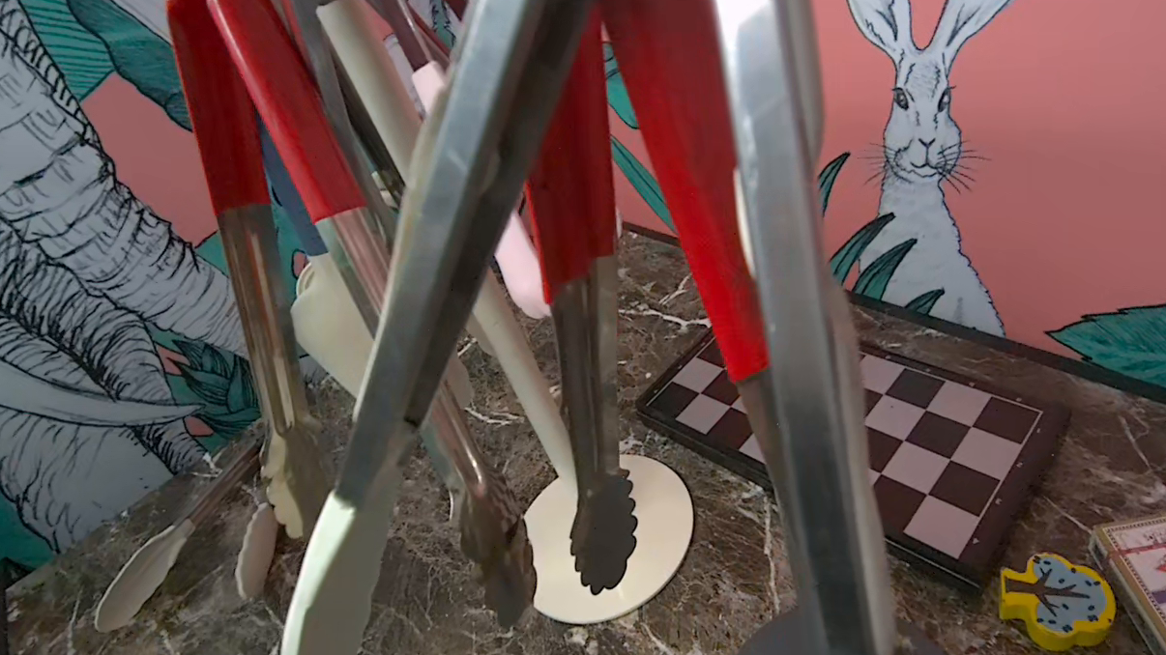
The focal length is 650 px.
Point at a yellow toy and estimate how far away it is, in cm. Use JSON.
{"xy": [1063, 599], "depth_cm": 36.2}
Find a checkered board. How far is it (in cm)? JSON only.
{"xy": [959, 442], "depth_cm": 43.4}
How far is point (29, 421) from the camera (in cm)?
62.9
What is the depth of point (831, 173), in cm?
60.4
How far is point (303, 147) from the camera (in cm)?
23.1
